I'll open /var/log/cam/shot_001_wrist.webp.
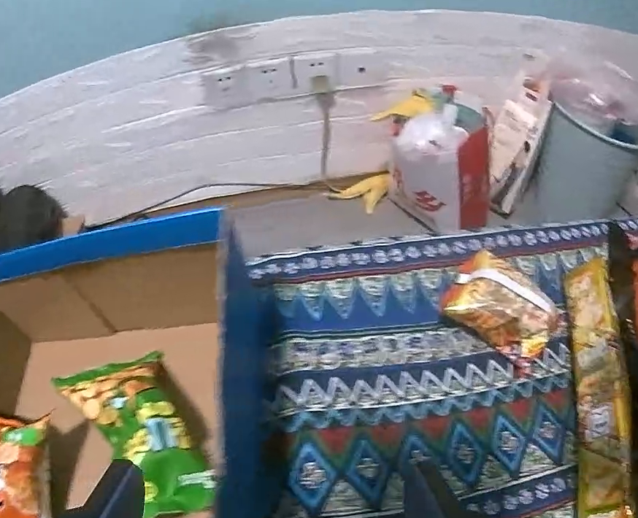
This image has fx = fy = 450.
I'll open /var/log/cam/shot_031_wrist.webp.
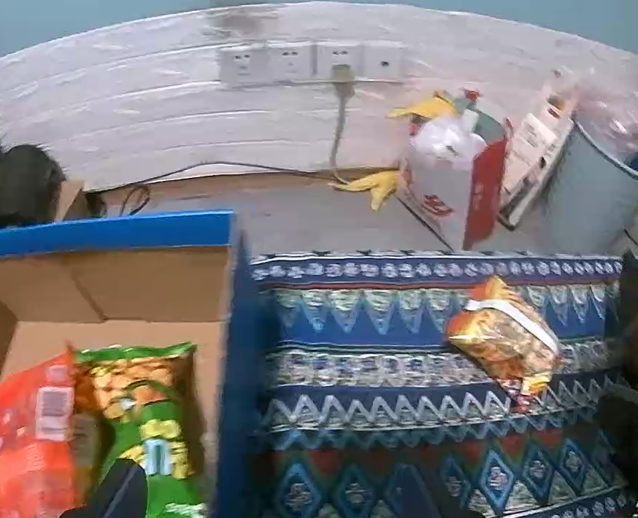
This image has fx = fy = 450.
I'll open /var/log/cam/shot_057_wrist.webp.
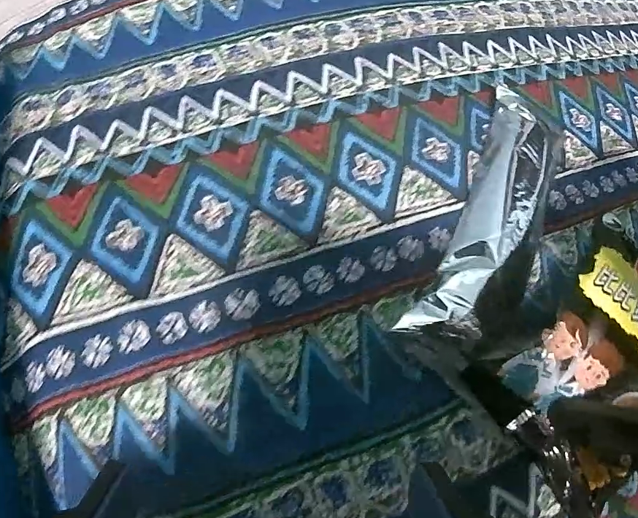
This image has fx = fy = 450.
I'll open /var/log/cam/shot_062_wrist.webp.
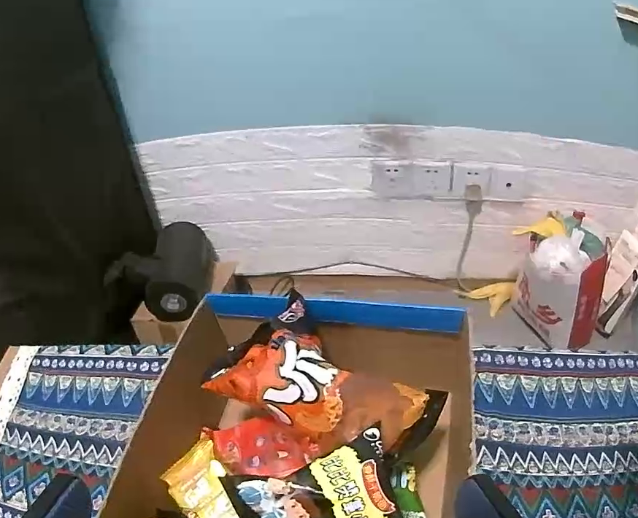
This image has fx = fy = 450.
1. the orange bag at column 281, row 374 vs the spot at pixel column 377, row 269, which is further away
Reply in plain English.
Looks like the spot at pixel column 377, row 269.
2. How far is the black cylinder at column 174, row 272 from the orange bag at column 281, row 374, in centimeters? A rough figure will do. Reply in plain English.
They're about 65 cm apart.
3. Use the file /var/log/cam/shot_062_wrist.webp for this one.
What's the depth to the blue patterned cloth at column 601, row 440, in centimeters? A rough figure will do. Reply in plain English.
The blue patterned cloth at column 601, row 440 sits about 36 cm away.
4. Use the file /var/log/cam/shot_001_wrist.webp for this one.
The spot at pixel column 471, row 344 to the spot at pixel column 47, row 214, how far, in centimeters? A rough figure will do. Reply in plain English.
It comes to 85 cm.
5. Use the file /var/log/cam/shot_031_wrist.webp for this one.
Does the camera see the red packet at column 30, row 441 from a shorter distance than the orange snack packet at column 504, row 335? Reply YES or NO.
YES
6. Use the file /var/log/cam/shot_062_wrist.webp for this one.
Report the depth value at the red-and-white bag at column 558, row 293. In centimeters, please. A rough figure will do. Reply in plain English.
79 cm, roughly.
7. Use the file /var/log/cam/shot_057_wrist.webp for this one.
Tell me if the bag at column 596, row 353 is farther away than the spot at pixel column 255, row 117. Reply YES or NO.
NO
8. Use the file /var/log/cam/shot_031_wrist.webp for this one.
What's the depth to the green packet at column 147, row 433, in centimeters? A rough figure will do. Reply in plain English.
Around 21 cm.
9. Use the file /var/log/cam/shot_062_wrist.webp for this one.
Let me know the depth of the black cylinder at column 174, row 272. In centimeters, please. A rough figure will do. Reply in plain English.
About 88 cm from the camera.
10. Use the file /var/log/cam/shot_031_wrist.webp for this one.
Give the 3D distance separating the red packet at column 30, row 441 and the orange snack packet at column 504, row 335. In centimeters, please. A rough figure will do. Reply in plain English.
That's roughly 30 cm.
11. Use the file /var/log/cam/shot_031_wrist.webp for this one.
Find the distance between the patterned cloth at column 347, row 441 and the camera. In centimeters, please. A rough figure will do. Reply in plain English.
It's about 26 cm away.
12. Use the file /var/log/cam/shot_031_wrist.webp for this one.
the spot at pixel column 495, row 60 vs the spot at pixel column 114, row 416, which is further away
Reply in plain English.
The spot at pixel column 495, row 60 is the more distant one.
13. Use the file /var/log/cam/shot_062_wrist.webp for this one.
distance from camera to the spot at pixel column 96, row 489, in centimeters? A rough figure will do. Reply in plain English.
Depth: 36 cm.
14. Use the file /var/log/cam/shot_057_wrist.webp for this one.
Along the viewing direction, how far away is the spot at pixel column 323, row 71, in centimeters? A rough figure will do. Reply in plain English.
That's 21 cm.
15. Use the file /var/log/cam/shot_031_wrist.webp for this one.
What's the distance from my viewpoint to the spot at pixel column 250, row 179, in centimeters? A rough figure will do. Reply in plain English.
The spot at pixel column 250, row 179 sits about 97 cm away.
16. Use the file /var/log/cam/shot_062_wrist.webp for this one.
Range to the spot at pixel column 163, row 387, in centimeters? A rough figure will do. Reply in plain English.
The camera is 32 cm from the spot at pixel column 163, row 387.
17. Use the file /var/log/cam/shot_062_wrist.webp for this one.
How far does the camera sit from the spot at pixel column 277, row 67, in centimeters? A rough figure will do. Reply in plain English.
About 81 cm from the camera.
